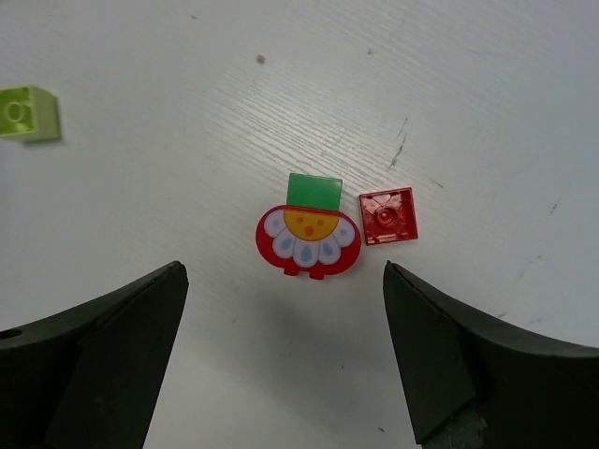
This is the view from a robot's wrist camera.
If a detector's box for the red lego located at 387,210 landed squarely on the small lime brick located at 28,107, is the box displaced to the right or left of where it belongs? left
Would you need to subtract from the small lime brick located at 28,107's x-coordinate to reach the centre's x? no
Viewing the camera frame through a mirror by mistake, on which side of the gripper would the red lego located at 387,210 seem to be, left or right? left
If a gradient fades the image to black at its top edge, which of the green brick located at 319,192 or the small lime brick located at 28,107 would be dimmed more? the small lime brick
